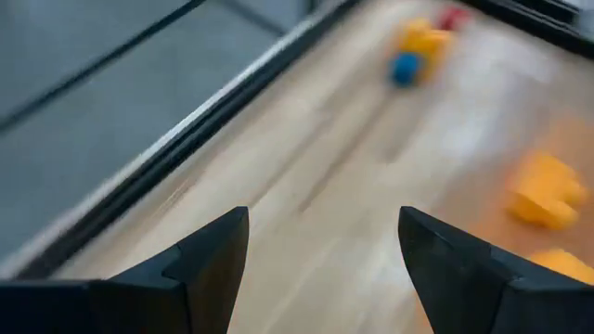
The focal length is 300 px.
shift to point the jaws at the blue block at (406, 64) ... 12.2cm right, then 5.1cm up.
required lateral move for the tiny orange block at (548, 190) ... Right.
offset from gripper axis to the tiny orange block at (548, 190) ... 23.6cm right, then 6.5cm down.
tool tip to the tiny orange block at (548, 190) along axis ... 17.4cm.
